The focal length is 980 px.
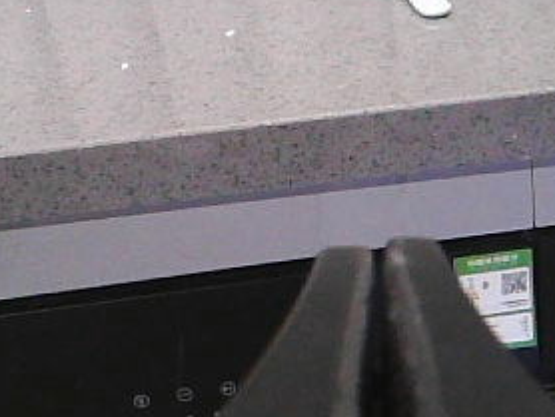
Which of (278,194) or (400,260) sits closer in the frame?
(400,260)

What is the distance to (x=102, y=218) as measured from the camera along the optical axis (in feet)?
1.770

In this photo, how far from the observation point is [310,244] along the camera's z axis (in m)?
0.554

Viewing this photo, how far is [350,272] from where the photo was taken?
0.355 ft

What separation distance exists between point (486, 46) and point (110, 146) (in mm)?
222

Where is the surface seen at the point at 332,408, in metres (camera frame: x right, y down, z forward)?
(0.005, 0.016, 0.083)

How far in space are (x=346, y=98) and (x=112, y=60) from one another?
175 mm

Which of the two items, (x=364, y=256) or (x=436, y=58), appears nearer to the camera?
(x=364, y=256)

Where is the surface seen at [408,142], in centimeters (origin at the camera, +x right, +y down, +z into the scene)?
(6.8, -3.3, 51.2)

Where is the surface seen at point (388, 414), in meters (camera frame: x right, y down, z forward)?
(0.012, 0.022, 0.112)

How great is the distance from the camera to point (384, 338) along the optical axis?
0.357 ft

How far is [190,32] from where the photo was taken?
65.7 centimetres

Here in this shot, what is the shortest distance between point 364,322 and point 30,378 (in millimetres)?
515

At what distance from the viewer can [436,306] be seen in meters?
0.099

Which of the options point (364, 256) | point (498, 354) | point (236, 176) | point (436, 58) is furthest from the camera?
point (436, 58)

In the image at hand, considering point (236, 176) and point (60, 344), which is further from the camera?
point (60, 344)

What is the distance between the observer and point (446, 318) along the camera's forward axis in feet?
0.318

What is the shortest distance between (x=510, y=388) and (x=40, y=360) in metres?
0.523

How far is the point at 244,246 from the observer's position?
55.3 centimetres

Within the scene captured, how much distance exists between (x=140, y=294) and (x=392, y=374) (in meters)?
0.468

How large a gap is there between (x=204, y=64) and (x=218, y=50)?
0.96 inches

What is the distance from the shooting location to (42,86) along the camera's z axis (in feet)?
1.957

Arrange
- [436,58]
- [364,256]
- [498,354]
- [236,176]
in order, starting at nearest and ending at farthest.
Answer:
[498,354] < [364,256] < [236,176] < [436,58]
